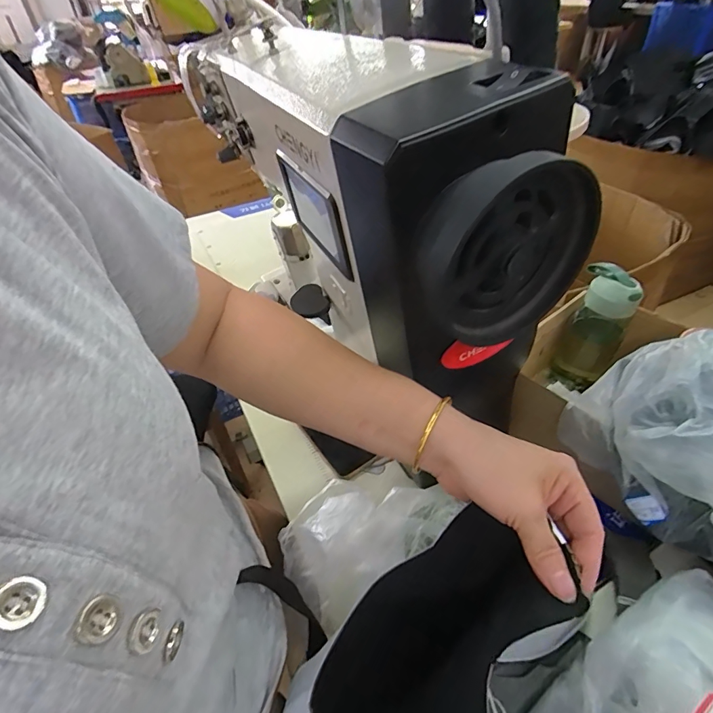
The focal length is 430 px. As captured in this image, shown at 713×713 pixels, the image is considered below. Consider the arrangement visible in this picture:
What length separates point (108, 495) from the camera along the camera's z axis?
134 mm

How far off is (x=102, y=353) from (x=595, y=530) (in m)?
0.29

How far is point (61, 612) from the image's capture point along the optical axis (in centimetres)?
11.5

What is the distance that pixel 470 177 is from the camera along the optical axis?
0.23 m

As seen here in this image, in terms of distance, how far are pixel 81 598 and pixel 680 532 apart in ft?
1.51

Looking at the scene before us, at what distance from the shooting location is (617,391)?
443 mm

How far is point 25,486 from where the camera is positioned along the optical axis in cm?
11.9

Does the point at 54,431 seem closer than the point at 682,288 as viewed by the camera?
Yes

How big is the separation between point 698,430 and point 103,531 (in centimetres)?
42.2

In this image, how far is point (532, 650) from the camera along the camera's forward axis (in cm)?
35.3

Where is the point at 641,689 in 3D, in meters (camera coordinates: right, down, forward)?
(0.185, 0.216, 0.278)

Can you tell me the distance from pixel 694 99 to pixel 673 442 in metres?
2.36

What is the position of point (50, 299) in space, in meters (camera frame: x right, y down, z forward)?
(-0.104, -0.020, 0.146)

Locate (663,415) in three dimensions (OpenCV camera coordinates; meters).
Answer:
(0.282, 0.054, 0.393)

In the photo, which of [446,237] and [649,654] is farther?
[649,654]

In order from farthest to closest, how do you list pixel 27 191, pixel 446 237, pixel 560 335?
pixel 560 335
pixel 446 237
pixel 27 191

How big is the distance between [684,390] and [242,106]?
0.53 m

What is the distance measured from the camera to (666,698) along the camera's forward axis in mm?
266

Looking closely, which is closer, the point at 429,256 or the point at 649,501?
the point at 429,256

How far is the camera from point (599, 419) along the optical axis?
453 mm

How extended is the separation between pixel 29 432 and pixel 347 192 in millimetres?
228

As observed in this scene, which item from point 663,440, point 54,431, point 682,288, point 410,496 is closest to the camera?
point 54,431

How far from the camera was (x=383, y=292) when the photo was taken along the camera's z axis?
0.33 metres
